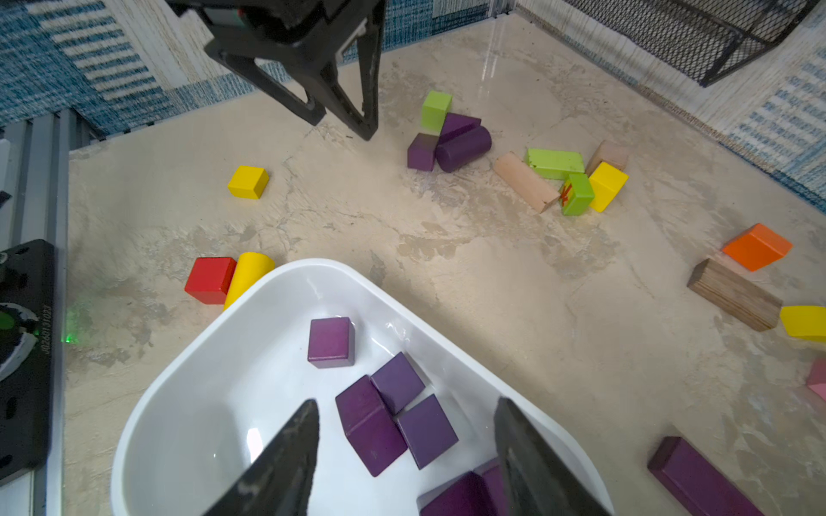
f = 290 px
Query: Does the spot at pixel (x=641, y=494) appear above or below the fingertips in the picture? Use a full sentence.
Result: The spot at pixel (x=641, y=494) appears below the fingertips in the picture.
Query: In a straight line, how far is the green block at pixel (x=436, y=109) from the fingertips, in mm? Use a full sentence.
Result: The green block at pixel (x=436, y=109) is located 334 millimeters from the end effector's fingertips.
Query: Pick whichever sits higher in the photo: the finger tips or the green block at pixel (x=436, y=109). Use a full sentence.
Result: The green block at pixel (x=436, y=109) is higher in the photo.
